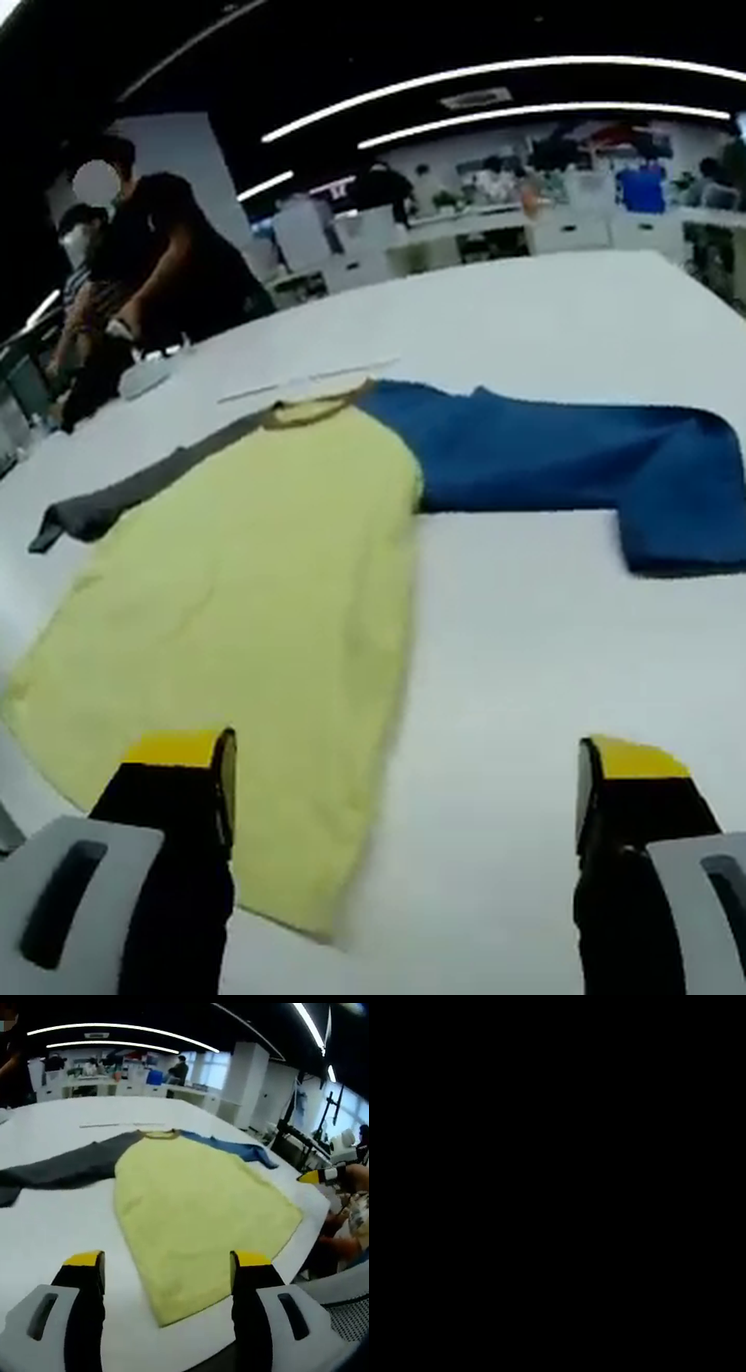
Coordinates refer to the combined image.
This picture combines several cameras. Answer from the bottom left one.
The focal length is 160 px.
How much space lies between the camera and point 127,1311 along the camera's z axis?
121mm

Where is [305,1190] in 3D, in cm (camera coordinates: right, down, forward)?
(41.8, 1.4, 44.6)

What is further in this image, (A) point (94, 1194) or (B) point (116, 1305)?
(A) point (94, 1194)

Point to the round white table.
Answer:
[6, 1248]

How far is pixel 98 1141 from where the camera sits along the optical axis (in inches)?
13.97

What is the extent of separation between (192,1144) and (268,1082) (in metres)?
4.84

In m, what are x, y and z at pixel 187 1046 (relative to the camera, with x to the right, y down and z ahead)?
(0.267, -4.905, 4.118)

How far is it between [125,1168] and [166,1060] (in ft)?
19.37

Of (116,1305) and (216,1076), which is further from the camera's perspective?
(216,1076)

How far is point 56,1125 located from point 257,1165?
0.68m

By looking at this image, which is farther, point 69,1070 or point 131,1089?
point 69,1070

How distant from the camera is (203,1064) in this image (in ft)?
14.42

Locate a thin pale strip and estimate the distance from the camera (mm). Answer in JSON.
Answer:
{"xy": [113, 1124], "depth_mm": 466}

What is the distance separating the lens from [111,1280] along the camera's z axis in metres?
0.14

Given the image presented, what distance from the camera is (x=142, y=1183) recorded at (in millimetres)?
272

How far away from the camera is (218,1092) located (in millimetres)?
4097

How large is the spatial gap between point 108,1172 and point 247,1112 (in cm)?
437.8

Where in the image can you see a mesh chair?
[368, 1287]

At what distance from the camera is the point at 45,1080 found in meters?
1.20

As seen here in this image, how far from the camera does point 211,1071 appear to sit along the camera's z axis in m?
4.23
